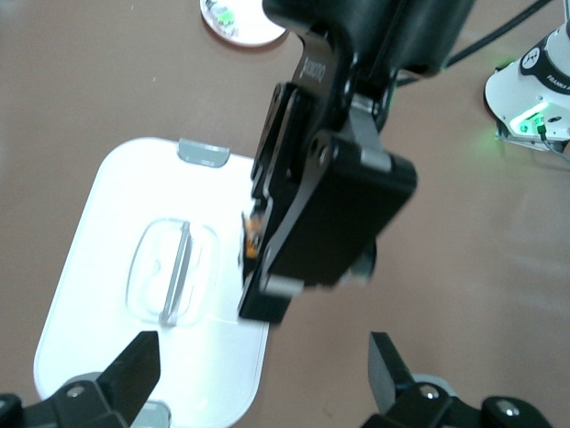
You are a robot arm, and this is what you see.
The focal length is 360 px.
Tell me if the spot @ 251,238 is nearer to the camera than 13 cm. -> nope
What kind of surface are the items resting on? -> They are resting on a smooth, plain brown surface.
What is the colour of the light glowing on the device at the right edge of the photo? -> Bright green
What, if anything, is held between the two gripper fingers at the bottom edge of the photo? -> Nothing is held between the two fingers, which are apart.
